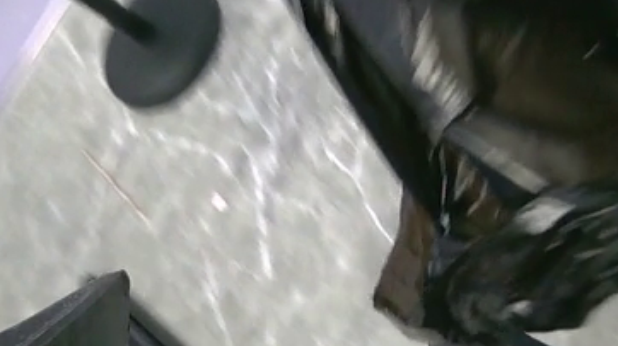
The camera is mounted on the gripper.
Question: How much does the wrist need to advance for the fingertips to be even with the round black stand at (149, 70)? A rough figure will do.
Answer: Estimated 33 centimetres.

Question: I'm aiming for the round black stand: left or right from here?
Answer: left

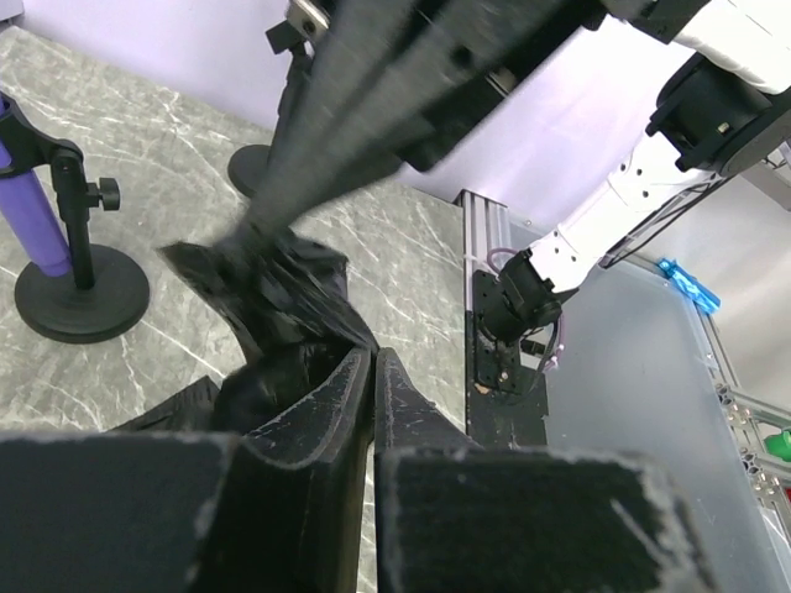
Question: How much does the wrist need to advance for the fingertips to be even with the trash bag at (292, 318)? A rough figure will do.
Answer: Estimated 1 centimetre.

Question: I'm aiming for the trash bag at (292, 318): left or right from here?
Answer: left

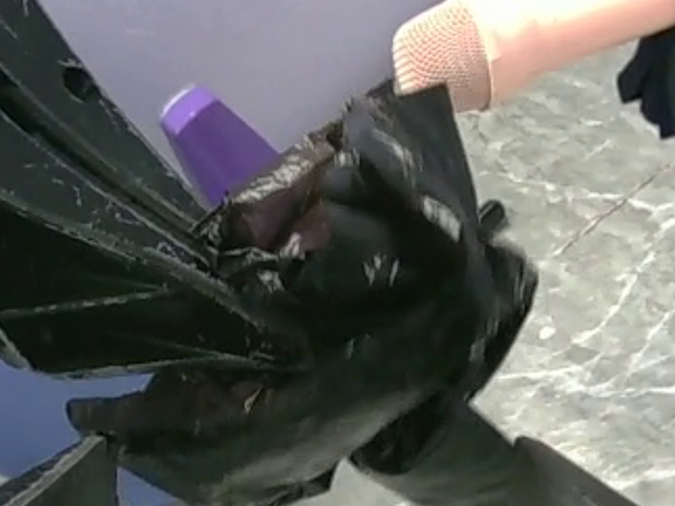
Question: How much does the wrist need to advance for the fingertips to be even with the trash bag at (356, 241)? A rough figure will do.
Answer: Estimated 5 centimetres.

